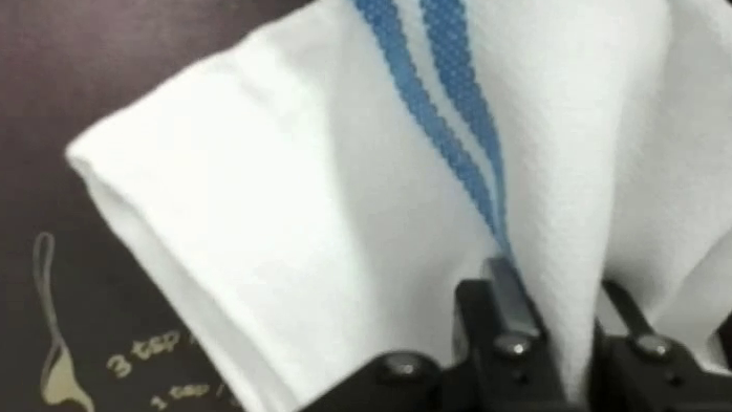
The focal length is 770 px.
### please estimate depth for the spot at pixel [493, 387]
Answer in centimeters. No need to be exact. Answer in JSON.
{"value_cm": 11}

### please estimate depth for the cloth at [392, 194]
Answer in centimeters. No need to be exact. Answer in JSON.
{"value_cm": 17}

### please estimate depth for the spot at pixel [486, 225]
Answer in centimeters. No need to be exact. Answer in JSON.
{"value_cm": 16}

